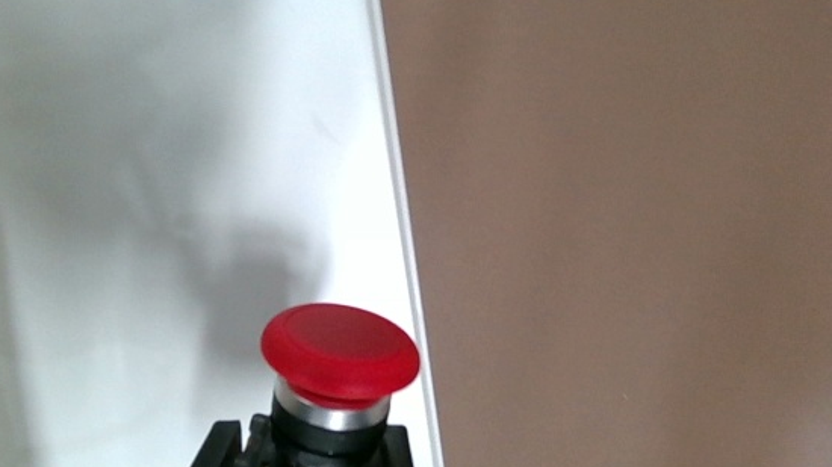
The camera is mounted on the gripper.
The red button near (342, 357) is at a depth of 136 millimetres.
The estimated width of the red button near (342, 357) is 37 millimetres.
